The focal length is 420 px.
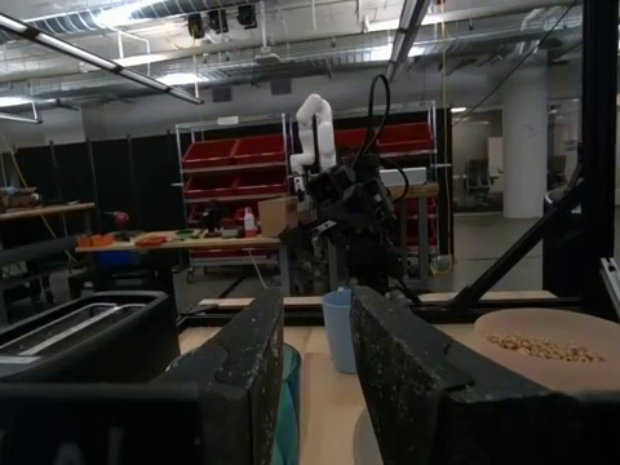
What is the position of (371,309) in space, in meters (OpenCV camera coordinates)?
(0.013, 0.016, 0.091)

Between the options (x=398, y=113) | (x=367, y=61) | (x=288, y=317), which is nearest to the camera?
(x=288, y=317)

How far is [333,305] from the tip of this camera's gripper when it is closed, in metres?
0.495

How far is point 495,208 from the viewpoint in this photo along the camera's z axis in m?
5.095

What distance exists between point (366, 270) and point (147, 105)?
15.878ft

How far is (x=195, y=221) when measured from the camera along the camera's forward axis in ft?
11.221

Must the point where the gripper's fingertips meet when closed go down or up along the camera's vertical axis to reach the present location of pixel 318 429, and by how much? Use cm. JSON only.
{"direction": "down", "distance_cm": 19.6}

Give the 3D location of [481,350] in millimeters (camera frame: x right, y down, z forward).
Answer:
(207, 144, 518)

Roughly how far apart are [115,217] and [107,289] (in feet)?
2.220

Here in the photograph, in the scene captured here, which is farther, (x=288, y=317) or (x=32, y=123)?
(x=32, y=123)

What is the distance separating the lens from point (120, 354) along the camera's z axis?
0.355 metres

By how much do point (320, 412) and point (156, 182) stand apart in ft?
12.577

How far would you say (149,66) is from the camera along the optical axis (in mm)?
4380

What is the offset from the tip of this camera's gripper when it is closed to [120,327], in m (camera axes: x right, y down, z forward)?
(-0.173, 0.065, 0.252)

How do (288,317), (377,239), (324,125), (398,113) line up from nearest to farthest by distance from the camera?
1. (377,239)
2. (288,317)
3. (324,125)
4. (398,113)

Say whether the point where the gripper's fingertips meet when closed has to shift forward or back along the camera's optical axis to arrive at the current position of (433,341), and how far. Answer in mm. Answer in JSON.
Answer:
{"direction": "back", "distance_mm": 35}

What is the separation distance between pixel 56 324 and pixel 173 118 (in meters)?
4.906

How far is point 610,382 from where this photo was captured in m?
0.442

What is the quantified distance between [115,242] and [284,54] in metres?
2.638

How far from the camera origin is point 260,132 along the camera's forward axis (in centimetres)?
396.5

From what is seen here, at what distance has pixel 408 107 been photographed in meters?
3.803

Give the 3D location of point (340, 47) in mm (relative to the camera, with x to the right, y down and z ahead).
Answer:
(311, -1933, 4390)

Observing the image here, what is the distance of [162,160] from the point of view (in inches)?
156.17

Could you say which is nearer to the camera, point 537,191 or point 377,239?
point 377,239

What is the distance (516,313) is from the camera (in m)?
0.606

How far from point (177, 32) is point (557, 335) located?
4.337 metres

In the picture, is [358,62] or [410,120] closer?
[410,120]
